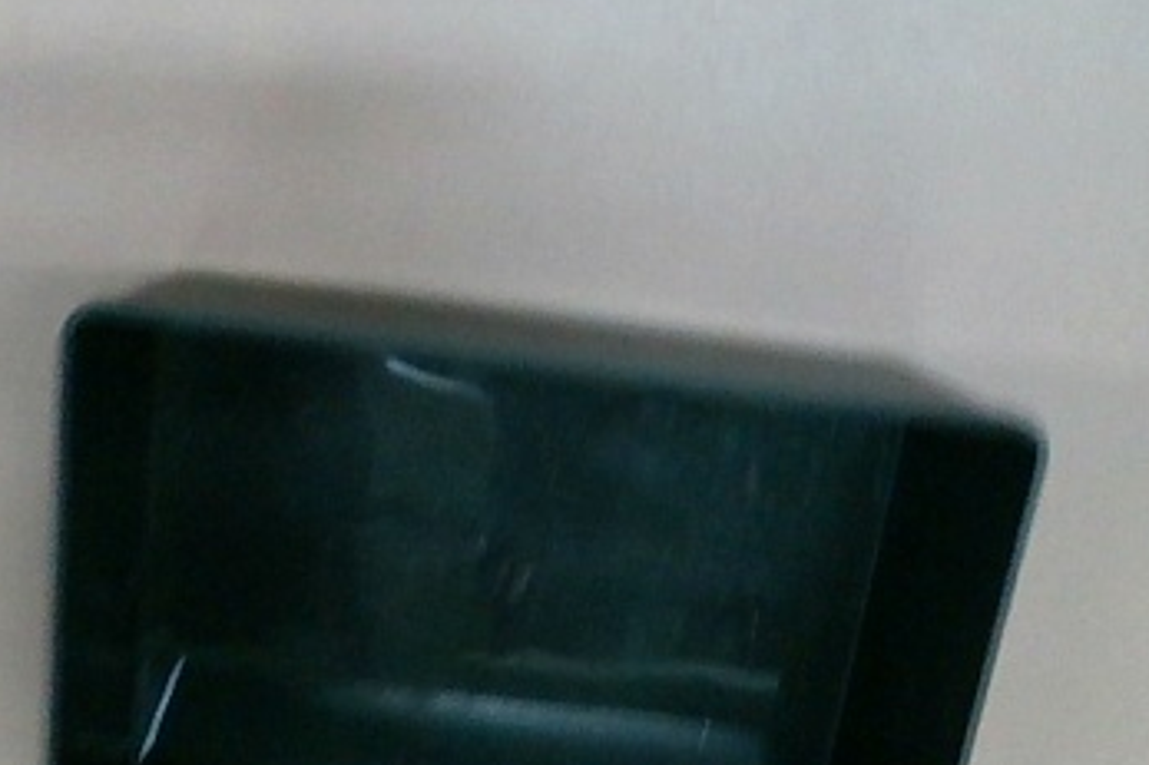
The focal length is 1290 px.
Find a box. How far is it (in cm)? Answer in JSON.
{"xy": [442, 594], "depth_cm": 53.4}
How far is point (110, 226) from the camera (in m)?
0.52
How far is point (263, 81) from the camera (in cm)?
49.6
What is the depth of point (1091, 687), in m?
0.54
